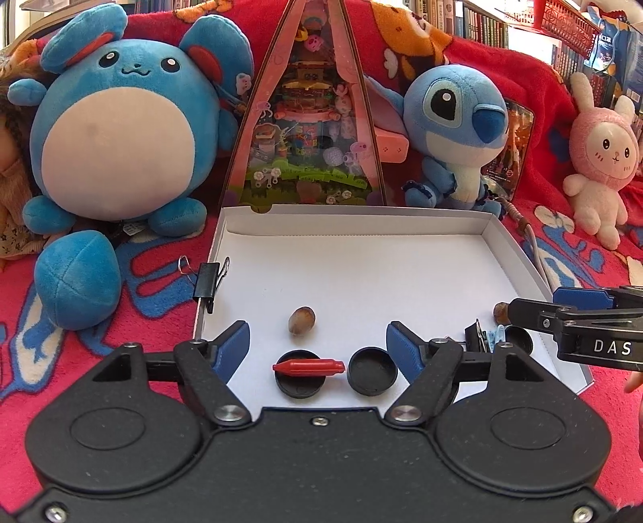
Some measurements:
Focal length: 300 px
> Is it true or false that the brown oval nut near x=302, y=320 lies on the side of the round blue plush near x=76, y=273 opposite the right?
false
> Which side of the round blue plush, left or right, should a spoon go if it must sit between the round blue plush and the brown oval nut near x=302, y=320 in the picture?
right
